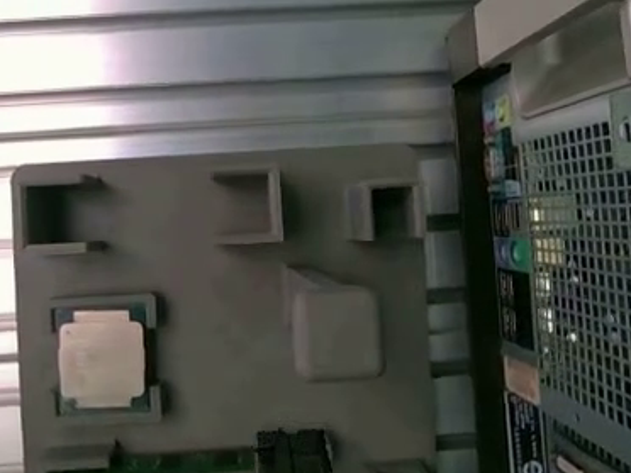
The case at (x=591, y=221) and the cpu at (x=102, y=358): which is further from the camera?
The cpu is further.
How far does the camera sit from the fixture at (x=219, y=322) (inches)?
Approximately 14.1 in.
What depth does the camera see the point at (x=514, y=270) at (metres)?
That's 0.341 m.
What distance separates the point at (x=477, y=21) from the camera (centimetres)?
I'd estimate 31.8 cm.
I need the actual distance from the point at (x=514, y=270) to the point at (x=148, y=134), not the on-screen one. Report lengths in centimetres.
approx 20.1 cm
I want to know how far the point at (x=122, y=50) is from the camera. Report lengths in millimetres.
353 mm or so.
